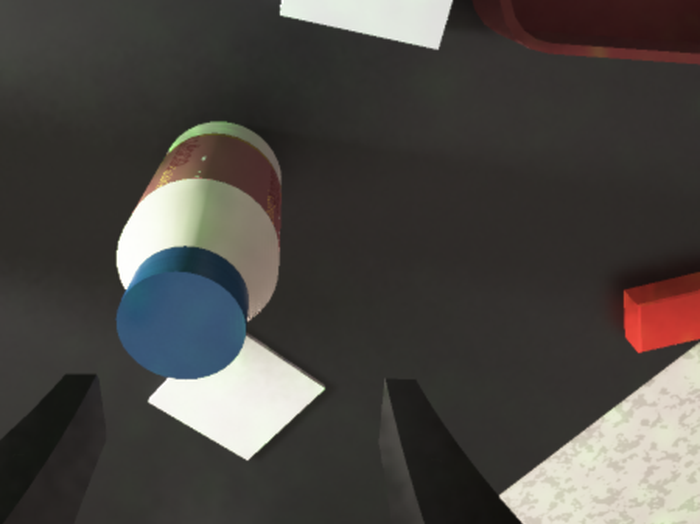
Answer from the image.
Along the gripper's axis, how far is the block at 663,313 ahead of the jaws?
Close to 11.2 centimetres.
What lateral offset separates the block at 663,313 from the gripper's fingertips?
About 15.7 centimetres to the right.
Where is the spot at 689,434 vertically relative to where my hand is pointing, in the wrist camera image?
11.7 centimetres down in the tool frame.
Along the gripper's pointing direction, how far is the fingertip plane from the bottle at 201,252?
The bottle at 201,252: 3.1 centimetres.
